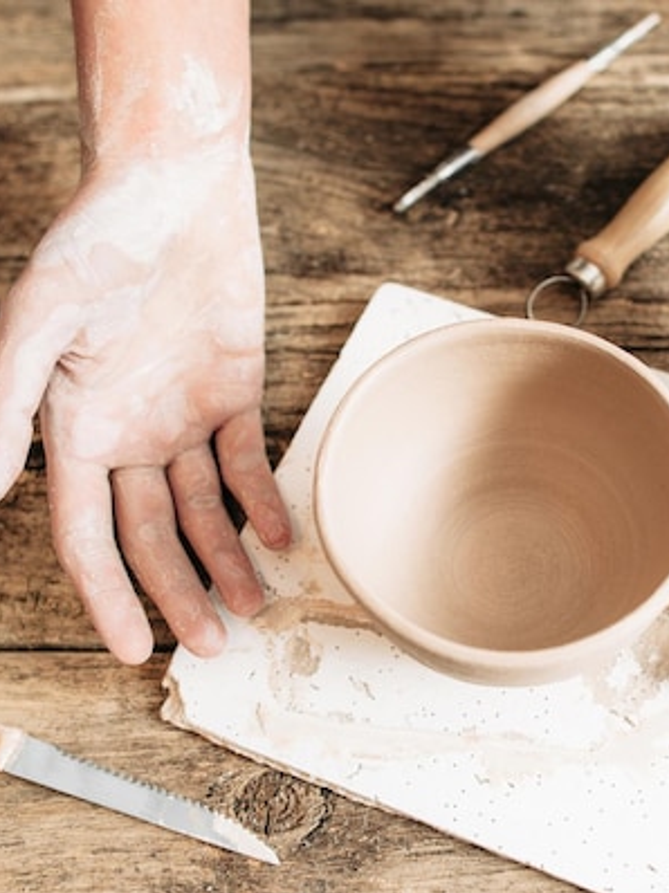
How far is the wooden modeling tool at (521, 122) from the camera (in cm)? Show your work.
Opposite edges: (392, 204), (661, 18)
Real span across the view ≈ 13.6 cm
Apparent span = √((661 - 392)² + (204 - 18)²) = 327 px
Focal length ≈ 2040 px
Depth = focal length × real span / apparent span = 2040 × 13.6 / 327 = 84.8 cm
